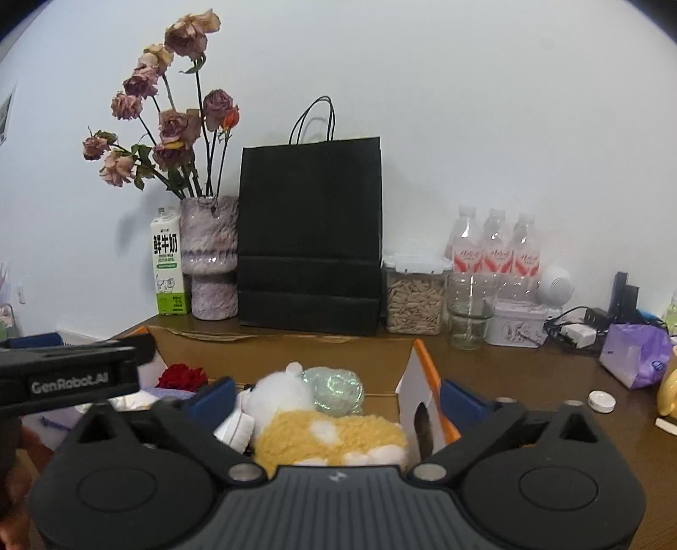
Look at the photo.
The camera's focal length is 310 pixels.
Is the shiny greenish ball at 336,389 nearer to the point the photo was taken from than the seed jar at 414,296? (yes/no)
Yes.
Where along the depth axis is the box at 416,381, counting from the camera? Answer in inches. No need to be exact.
The camera is 11 inches from the box at 416,381.
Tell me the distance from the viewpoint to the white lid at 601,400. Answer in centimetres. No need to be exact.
28 centimetres or so.
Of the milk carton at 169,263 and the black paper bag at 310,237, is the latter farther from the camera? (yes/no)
No.
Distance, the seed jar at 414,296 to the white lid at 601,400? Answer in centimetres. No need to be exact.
About 34 centimetres.
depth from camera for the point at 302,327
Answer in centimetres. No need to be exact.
Somewhere near 55 centimetres.
